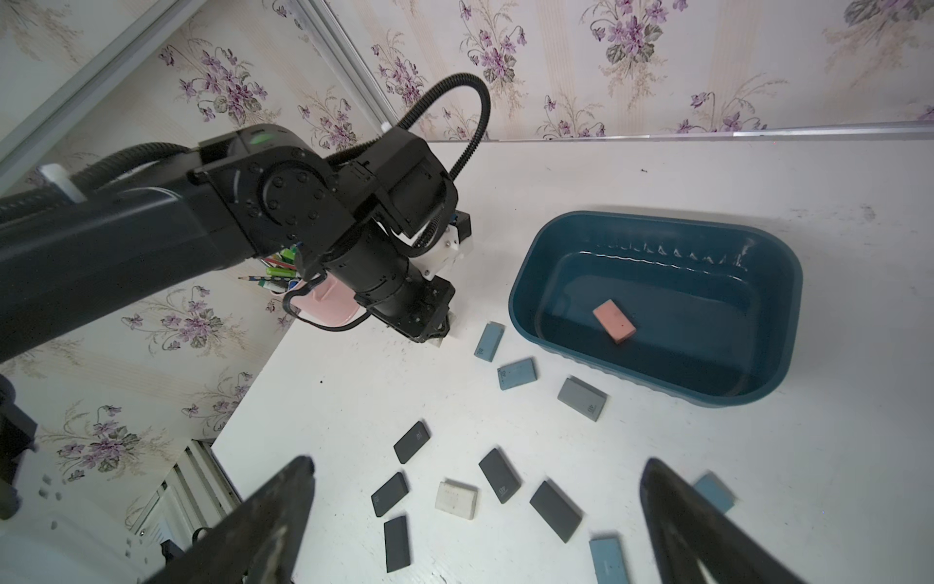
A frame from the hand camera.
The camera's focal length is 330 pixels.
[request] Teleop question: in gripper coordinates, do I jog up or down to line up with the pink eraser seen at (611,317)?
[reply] down
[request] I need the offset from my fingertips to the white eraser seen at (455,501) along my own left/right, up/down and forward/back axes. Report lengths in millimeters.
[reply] left 18 mm, then down 265 mm, then forward 161 mm
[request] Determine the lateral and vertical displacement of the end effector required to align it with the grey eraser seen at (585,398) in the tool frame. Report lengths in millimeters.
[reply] right 121 mm, then down 164 mm
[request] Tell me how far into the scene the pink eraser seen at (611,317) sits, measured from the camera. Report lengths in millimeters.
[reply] 373 mm
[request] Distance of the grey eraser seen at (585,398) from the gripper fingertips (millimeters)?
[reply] 287 mm
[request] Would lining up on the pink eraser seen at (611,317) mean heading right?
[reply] yes
